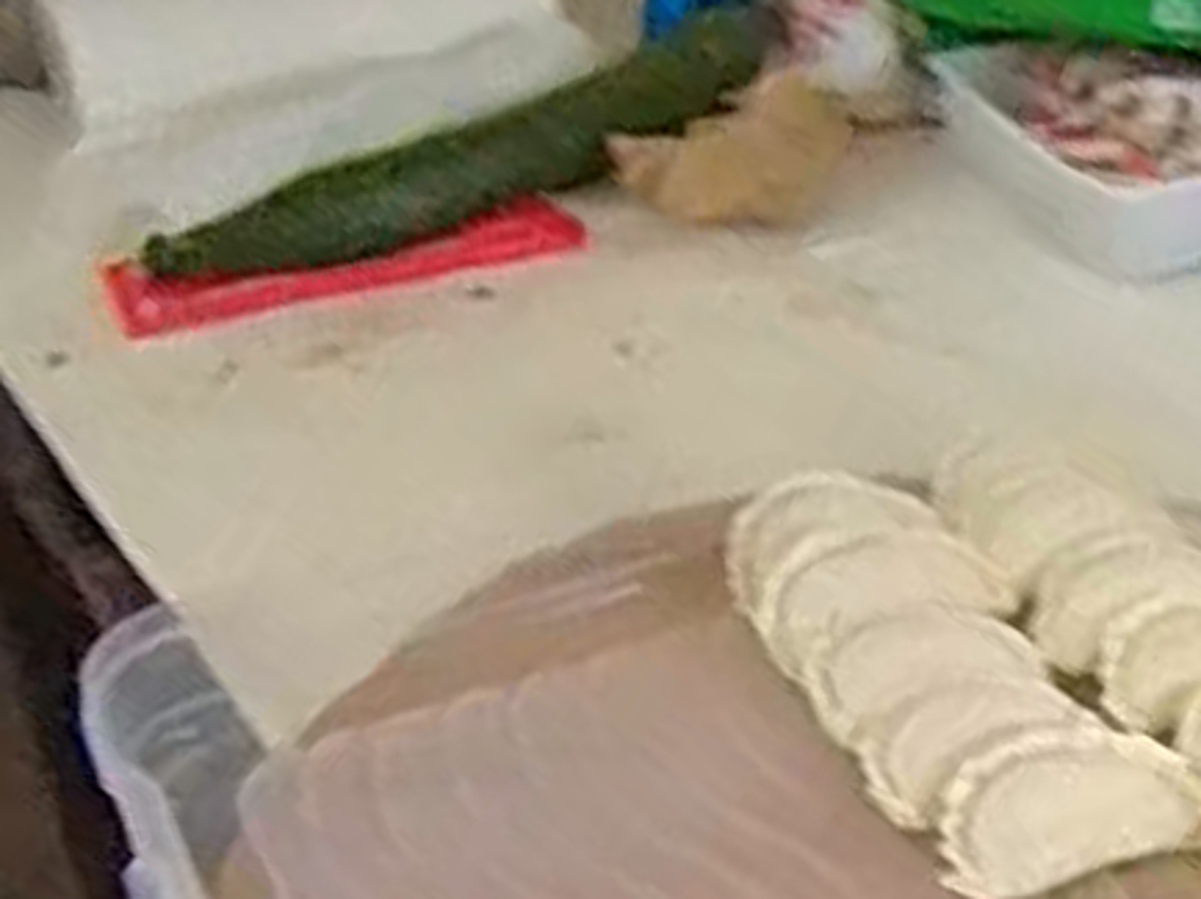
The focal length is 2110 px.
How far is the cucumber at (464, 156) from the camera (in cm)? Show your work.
Opposite edges: (155, 279), (777, 29)
Actual span ≈ 26.1 cm
Apparent span = sqrt((777 - 155)^2 + (279 - 29)^2) = 670 px
Depth = focal length * actual span / apparent span = 2110 * 26.1 / 670 = 82.2 cm
